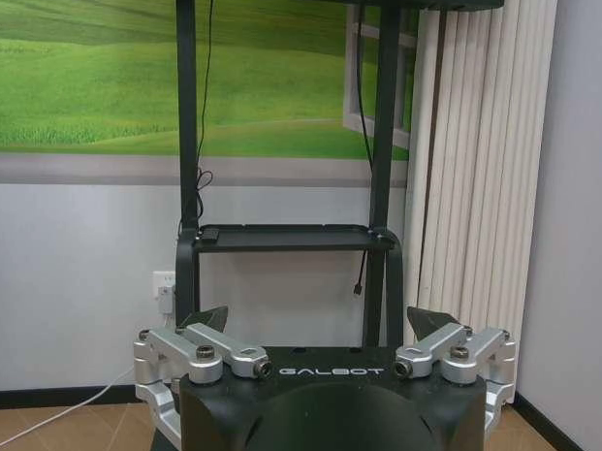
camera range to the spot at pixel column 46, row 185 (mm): 1049
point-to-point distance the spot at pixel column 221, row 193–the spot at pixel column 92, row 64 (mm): 481
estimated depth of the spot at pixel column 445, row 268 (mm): 1095
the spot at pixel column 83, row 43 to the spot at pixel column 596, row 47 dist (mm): 1307
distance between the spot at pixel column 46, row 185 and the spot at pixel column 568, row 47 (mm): 1476
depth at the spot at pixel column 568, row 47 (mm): 1011
